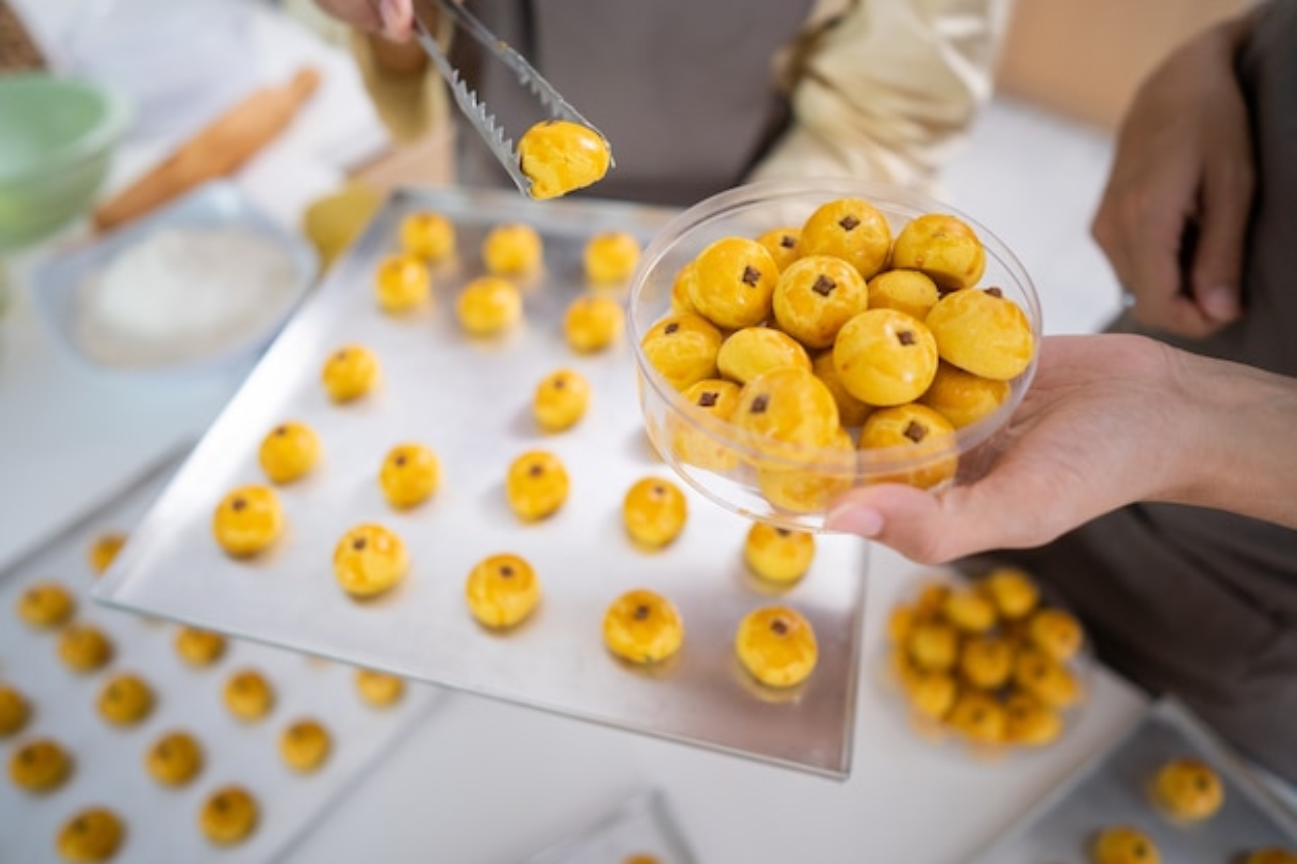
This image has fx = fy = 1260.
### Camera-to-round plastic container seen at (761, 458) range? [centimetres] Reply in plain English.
The photo places the round plastic container seen at (761, 458) at a depth of 43.6 centimetres.

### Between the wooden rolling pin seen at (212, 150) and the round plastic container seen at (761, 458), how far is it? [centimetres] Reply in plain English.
From the round plastic container seen at (761, 458) to the wooden rolling pin seen at (212, 150) it is 64.9 centimetres.

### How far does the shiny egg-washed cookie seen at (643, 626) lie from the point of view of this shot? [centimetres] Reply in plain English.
The depth of the shiny egg-washed cookie seen at (643, 626) is 51.3 centimetres.

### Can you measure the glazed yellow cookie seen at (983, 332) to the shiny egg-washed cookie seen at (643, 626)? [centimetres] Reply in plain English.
A straight line from the glazed yellow cookie seen at (983, 332) to the shiny egg-washed cookie seen at (643, 626) would be 18.0 centimetres long.

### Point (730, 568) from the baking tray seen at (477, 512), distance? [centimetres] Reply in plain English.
Measured in 3D, the distance from point (730, 568) to the baking tray seen at (477, 512) is 11.8 centimetres.

